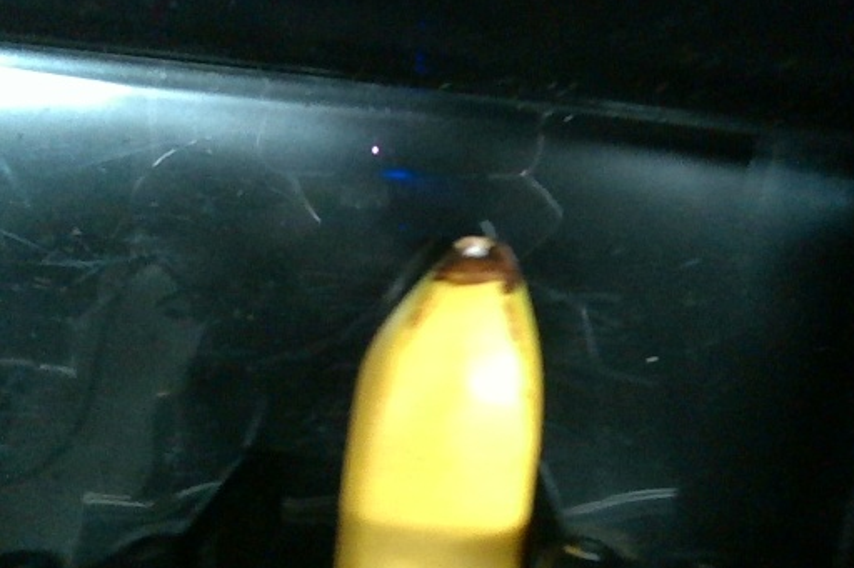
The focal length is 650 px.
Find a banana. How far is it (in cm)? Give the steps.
Location: (442, 458)
Opposite edges: (349, 439), (536, 466)
Apparent span = √((536 − 349)² + (466 − 439)²) = 189 px
True span ≈ 3.1 cm
Depth = focal length × true span / apparent span = 650 × 3.1 / 189 = 10.7 cm
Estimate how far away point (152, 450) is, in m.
0.148
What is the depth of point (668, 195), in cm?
13.7
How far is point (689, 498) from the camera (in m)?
0.149
